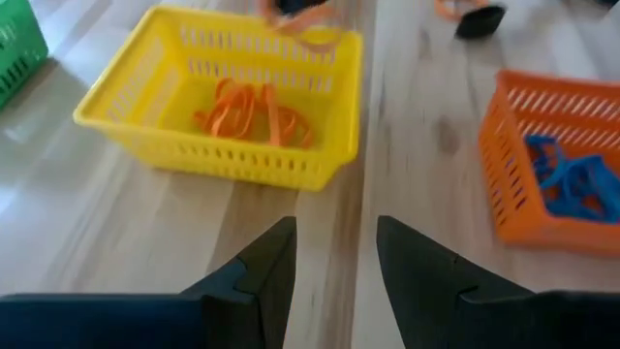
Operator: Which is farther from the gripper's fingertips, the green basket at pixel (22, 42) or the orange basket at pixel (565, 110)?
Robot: The green basket
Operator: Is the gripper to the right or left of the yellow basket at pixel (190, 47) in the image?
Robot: Right
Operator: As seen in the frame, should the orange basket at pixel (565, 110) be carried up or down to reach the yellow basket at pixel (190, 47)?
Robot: Up
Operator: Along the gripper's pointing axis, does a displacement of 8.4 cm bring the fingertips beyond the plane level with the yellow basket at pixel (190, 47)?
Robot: No
